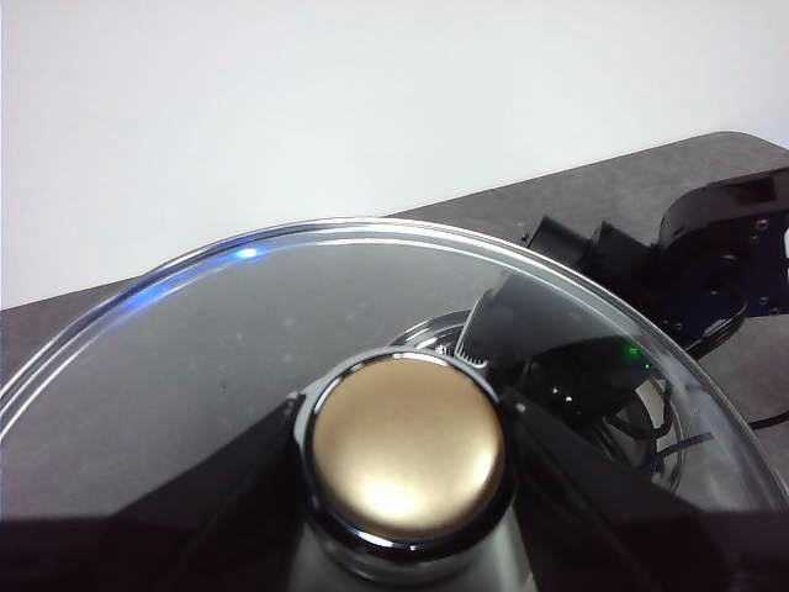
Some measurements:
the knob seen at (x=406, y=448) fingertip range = 31 millimeters
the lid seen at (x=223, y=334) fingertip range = 87 millimeters
